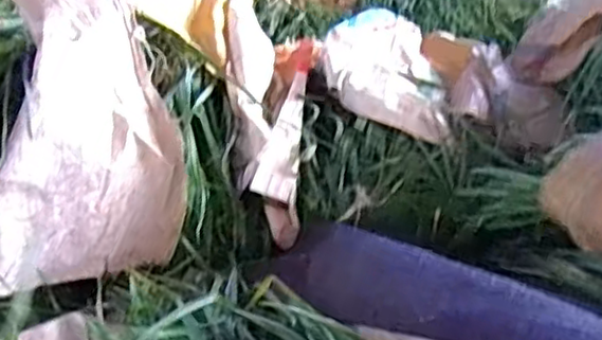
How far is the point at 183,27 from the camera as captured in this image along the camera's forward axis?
1.202 m

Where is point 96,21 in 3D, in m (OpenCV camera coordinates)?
(-0.297, -0.215, 1.049)

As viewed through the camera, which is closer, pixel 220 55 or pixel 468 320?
pixel 468 320

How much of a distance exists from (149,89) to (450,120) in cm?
44.1

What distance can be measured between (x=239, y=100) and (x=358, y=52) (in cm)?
22.4

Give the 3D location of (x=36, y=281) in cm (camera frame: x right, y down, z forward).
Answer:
(-33.7, 14.1, 92.0)

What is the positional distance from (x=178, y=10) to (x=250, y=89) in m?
0.208

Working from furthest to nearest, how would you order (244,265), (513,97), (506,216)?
(513,97) → (244,265) → (506,216)

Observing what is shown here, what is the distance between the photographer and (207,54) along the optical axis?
1170mm

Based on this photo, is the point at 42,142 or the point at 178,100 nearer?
the point at 42,142

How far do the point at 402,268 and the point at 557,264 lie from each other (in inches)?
6.14

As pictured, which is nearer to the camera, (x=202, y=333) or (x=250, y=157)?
(x=202, y=333)

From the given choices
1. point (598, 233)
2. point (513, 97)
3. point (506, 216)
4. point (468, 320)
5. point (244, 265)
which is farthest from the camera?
point (513, 97)

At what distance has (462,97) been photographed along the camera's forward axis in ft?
3.821

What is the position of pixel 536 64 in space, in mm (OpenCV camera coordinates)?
(402, -181, 1263)

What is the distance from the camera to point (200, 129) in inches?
40.76

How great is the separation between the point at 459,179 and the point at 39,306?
57.7cm

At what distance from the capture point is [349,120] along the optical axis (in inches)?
42.22

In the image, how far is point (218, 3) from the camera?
4.135 feet

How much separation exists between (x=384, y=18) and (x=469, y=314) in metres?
0.853

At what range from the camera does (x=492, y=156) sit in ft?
3.384

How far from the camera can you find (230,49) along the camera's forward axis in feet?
3.920

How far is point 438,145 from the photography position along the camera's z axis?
1.033m
